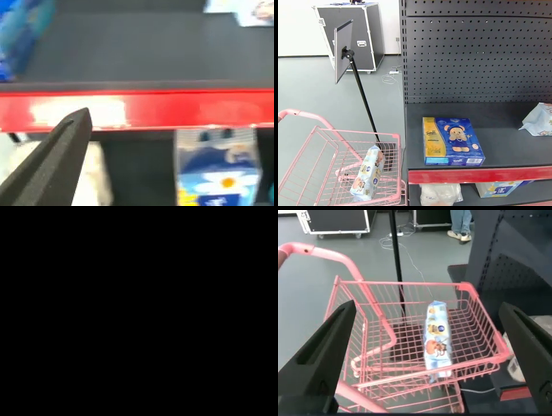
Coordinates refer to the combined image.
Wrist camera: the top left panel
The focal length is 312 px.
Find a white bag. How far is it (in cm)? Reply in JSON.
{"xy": [84, 197], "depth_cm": 50.3}
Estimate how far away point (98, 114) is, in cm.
29.6
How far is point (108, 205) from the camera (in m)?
0.65
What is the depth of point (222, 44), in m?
0.35
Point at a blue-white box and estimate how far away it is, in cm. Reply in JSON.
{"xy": [215, 187], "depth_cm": 51.3}
